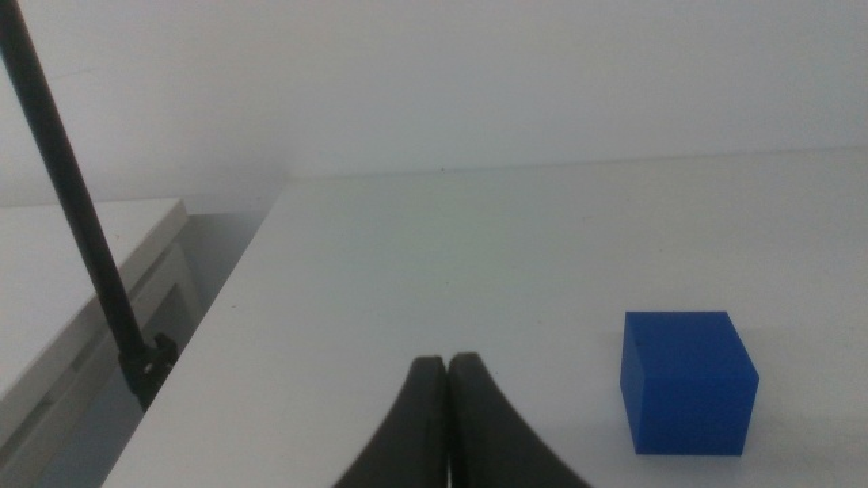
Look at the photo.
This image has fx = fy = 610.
the dark pole @ (82, 218) lateral offset from jaws: 236 mm to the left
remaining stroke from the fingertips to the dark pole @ (82, 218): 288 mm
